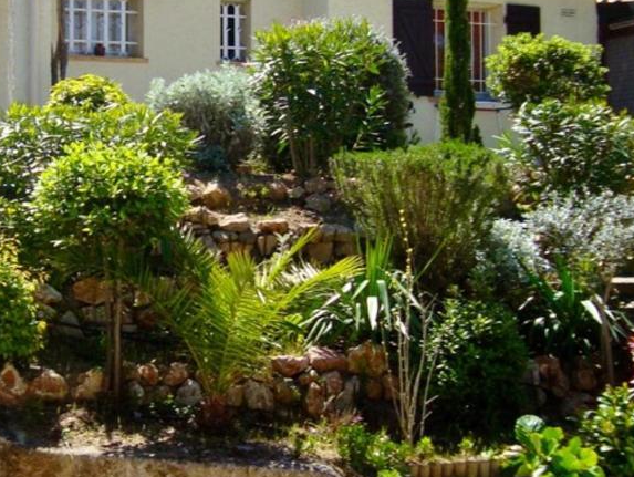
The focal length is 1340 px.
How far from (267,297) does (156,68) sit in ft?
28.0

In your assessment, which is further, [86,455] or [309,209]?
[309,209]

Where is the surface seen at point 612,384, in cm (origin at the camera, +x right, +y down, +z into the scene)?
(222, 110, 1038)

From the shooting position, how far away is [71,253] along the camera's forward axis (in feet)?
30.1

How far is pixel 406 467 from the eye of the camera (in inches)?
347

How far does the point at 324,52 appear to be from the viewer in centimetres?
1279

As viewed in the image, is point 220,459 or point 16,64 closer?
point 220,459

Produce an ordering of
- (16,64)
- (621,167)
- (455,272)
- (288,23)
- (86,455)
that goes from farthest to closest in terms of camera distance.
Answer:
(288,23), (16,64), (621,167), (455,272), (86,455)

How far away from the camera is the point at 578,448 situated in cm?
892

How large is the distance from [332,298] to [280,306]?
1.15 metres

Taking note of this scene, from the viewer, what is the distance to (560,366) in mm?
10456

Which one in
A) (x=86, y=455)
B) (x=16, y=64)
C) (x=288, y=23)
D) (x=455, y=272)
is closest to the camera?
(x=86, y=455)

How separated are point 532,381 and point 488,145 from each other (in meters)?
8.49

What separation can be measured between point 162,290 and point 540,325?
10.2 feet

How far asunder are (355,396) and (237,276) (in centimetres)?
131

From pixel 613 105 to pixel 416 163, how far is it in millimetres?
11349

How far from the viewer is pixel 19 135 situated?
10738 mm

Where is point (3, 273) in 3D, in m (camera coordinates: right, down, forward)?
(-2.15, 0.25, 9.07)

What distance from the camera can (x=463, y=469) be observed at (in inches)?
354

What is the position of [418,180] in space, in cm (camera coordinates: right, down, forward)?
(80, -46, 1067)

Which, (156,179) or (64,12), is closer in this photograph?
(156,179)

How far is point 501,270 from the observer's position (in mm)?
10716

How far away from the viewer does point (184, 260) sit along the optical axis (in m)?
9.52
